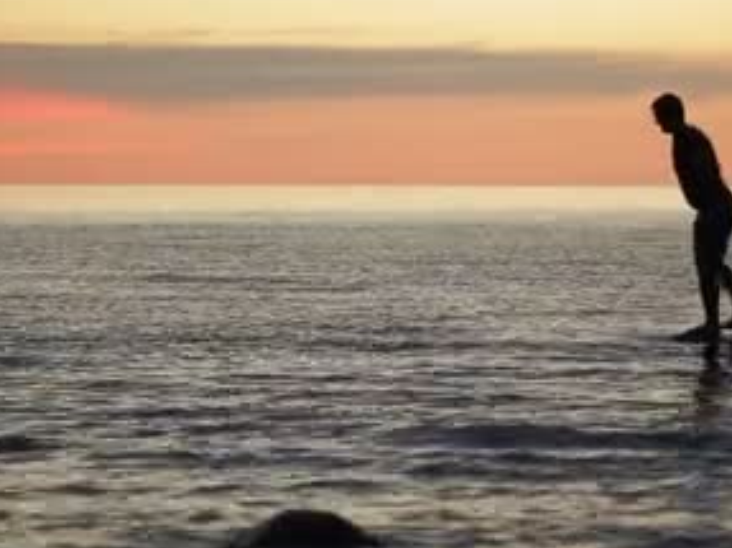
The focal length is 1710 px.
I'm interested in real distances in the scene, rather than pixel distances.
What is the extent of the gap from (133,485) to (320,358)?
28.5ft

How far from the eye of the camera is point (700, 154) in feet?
68.2

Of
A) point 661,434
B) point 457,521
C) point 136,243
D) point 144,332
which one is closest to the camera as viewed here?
point 457,521

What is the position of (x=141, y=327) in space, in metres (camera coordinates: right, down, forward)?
(-3.44, 0.82, 26.55)

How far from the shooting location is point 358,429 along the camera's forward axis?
15.3 meters

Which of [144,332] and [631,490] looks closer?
[631,490]

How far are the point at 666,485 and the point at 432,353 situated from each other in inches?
379

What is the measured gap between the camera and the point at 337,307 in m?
30.6

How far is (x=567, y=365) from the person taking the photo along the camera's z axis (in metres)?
20.1

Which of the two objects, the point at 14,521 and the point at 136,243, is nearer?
the point at 14,521

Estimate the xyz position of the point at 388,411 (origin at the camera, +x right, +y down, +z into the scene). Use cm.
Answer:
(22, 132, 1640)

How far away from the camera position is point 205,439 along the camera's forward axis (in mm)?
14947

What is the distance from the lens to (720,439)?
46.8 ft

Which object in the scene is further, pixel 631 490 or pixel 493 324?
pixel 493 324

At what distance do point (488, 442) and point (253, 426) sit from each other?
2352 millimetres

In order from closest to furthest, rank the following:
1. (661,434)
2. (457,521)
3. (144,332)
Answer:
(457,521)
(661,434)
(144,332)

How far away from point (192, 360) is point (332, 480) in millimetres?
8734

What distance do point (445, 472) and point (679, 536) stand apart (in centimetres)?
277

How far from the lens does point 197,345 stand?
2343 cm

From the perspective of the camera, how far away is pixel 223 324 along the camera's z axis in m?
26.9

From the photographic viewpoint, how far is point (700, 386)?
17599 millimetres

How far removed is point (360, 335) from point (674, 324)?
490 centimetres

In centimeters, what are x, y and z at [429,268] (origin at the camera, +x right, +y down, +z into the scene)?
(173, -14, 4612)
